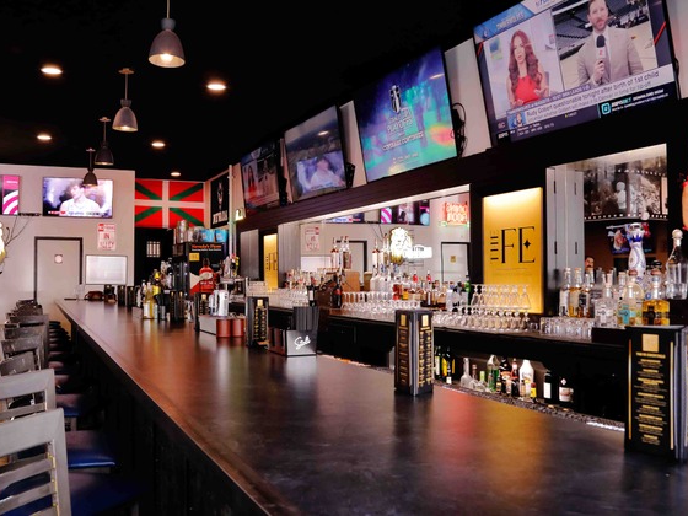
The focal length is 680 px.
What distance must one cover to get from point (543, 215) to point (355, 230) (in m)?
6.92

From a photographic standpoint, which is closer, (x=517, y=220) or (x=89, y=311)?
(x=517, y=220)

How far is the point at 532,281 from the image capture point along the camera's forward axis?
4971mm

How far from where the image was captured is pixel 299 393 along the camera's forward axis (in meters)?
1.98

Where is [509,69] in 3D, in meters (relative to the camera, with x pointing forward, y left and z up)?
(4.77, -1.15, 1.32)

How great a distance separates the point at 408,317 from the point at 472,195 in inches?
146

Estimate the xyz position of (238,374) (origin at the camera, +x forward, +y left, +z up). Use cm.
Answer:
(236, 37, -41)

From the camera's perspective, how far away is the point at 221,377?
2.27 metres

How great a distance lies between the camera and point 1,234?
11141mm

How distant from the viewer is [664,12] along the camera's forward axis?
3.67 metres

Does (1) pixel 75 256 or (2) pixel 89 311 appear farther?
(1) pixel 75 256

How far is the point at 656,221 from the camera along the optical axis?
20.6 ft

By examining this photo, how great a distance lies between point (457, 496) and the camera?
41.4 inches

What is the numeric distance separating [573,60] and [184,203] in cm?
982

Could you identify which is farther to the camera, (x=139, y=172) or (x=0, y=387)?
(x=139, y=172)

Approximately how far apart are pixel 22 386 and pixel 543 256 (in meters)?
3.66

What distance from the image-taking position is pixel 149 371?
2390mm

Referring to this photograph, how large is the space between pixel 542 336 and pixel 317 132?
451cm

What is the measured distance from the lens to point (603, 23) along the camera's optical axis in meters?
4.01

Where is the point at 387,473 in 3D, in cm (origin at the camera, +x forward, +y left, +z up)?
(117, -8, -37)

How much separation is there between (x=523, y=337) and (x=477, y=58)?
2.21m

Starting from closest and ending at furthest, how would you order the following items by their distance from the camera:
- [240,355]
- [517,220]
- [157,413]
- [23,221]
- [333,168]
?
[157,413] → [240,355] → [517,220] → [333,168] → [23,221]

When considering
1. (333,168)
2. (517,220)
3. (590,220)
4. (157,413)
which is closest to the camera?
(157,413)
